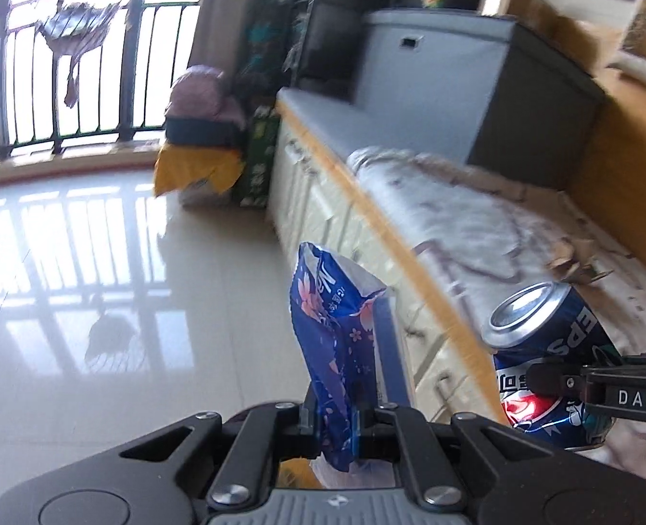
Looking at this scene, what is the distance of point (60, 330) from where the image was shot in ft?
2.701

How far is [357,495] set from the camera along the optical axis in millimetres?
56

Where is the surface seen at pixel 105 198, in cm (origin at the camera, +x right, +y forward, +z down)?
(-100.8, 143.4, -32.3)

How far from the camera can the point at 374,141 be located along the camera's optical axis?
30.52 inches

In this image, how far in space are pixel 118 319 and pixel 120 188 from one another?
90.5 cm

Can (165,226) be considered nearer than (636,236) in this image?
No

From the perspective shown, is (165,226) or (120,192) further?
(120,192)

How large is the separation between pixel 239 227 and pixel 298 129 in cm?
57.3

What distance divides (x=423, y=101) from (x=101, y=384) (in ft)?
3.424

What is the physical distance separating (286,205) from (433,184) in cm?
68.3

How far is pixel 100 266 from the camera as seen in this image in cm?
107.6

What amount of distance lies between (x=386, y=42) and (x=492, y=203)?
0.668 m

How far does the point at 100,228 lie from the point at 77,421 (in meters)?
0.862

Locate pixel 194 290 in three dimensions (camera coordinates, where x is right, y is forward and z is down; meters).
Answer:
(-0.404, 1.073, 0.082)

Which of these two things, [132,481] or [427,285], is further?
[427,285]

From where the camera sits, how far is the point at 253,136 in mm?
1364

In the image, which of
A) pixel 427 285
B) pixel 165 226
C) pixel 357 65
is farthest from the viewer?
pixel 165 226

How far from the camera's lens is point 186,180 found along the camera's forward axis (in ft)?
4.317

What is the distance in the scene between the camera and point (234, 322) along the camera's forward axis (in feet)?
3.265

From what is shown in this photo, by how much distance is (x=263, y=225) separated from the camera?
1440 millimetres

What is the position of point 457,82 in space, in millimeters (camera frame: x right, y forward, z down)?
(281, 669, -399)

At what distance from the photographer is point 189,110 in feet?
4.004

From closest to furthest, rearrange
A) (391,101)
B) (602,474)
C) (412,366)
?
(602,474) → (412,366) → (391,101)
